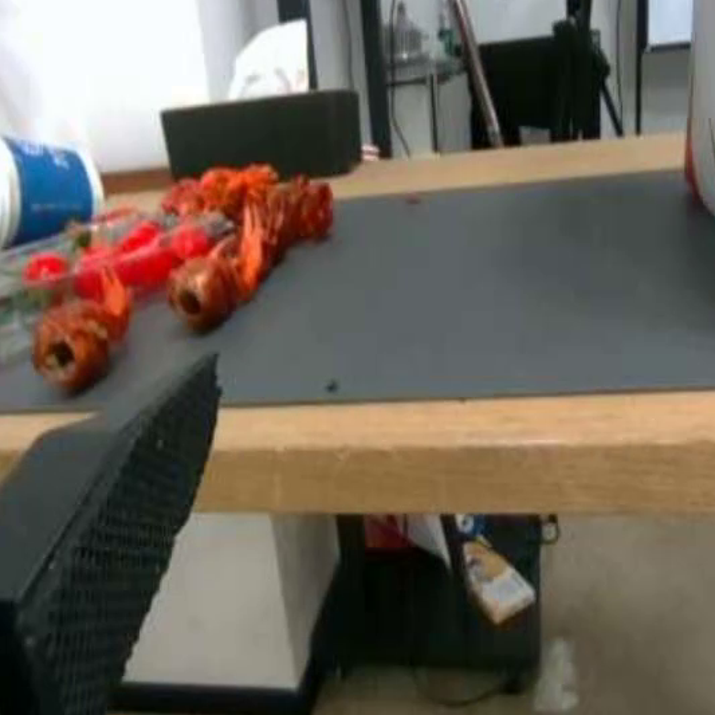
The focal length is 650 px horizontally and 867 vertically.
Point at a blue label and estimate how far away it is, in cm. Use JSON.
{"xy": [55, 191], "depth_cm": 62.8}
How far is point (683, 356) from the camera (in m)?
0.278
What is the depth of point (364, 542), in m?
1.471
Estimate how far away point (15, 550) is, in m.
0.075
